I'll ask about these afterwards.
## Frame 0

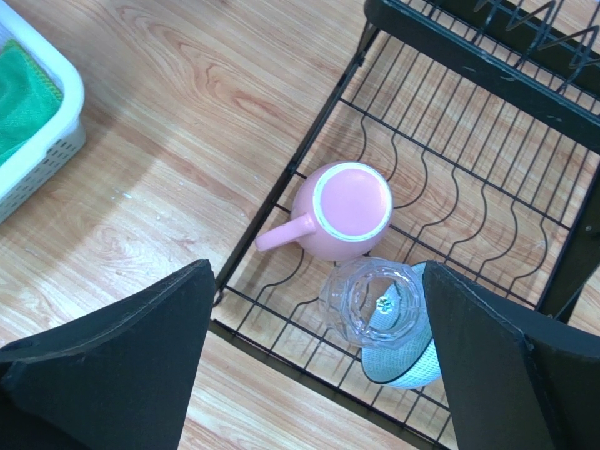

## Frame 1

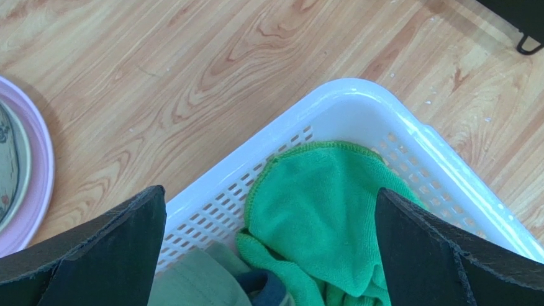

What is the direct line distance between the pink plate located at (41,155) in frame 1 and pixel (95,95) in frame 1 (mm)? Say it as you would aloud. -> Seventy-two millimetres
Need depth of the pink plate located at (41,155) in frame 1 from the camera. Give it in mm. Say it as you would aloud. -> Three hundred forty-one millimetres
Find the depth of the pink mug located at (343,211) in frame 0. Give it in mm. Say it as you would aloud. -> Two hundred eighty-five millimetres
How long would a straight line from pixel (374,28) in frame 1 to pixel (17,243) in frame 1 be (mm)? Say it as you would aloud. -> Three hundred sixty-three millimetres
